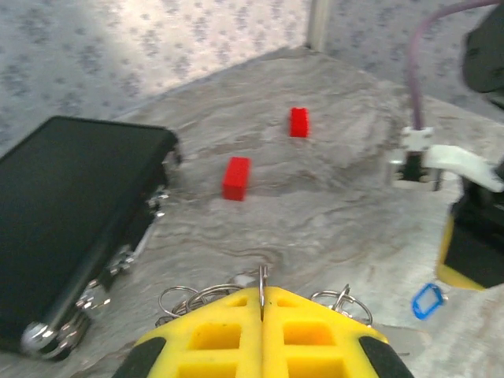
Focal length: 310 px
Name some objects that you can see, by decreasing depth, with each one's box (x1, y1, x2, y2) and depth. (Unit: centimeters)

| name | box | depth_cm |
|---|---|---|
| red block | [290, 108, 309, 138] | 53.4 |
| red block | [222, 157, 250, 201] | 42.5 |
| black case | [0, 117, 181, 360] | 33.8 |
| metal key ring | [184, 284, 243, 313] | 33.7 |
| blue key tag | [412, 283, 446, 321] | 33.4 |
| metal key ring | [309, 291, 373, 326] | 32.7 |
| metal key ring | [331, 284, 351, 312] | 32.0 |

